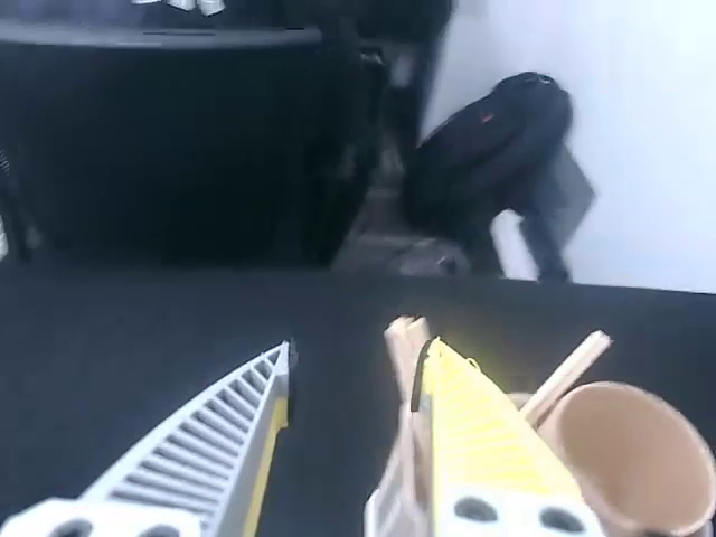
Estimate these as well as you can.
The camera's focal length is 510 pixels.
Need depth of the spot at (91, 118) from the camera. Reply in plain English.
From where the picture was taken, the spot at (91, 118) is about 63.4 cm away.

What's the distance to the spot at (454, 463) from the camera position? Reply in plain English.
Relative to the camera, the spot at (454, 463) sits at a depth of 8.5 cm.

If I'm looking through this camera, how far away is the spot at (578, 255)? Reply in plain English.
The distance from the camera to the spot at (578, 255) is 120.9 cm.

